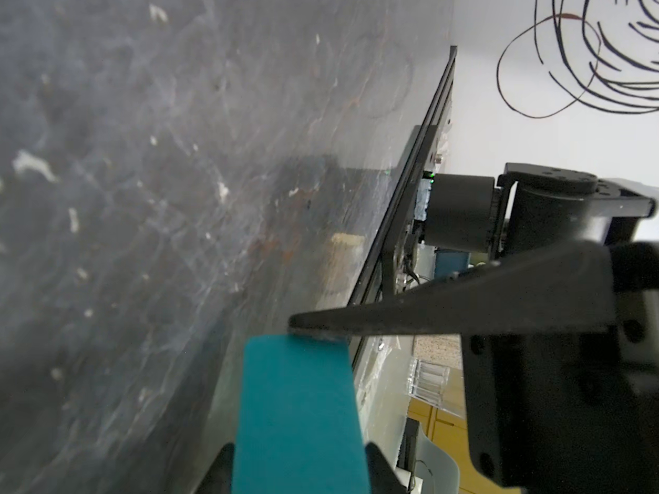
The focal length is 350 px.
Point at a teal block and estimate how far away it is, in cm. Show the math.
Pixel: (299, 430)
Opposite edges: (234, 446), (363, 443)
Size in pixels = √((363 − 234)² + (446 − 443)²) = 129 px
Physical size ≈ 2.9 cm
Depth = focal length × physical size ÷ size in pixels = 350 × 2.9 ÷ 129 = 7.9 cm
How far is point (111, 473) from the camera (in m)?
0.07
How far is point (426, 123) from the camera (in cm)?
36.8
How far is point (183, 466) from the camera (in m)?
0.09
